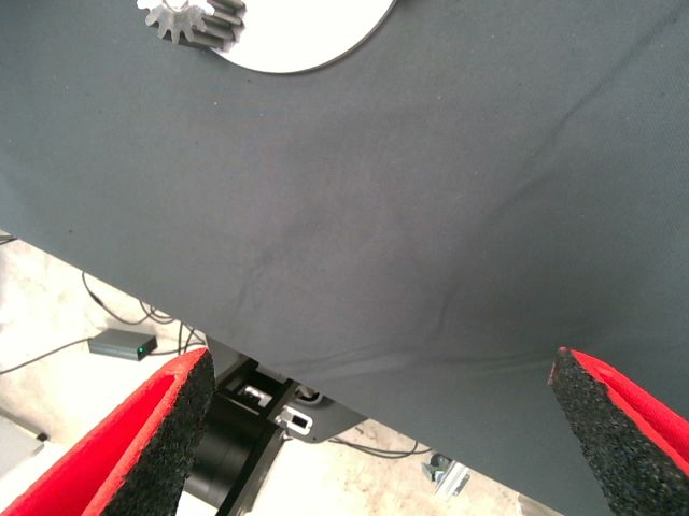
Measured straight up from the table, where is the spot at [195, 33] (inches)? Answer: 1.1
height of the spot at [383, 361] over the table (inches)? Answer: 0.0
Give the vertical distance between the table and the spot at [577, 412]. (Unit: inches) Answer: 5.4
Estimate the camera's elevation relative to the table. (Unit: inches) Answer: 8.7
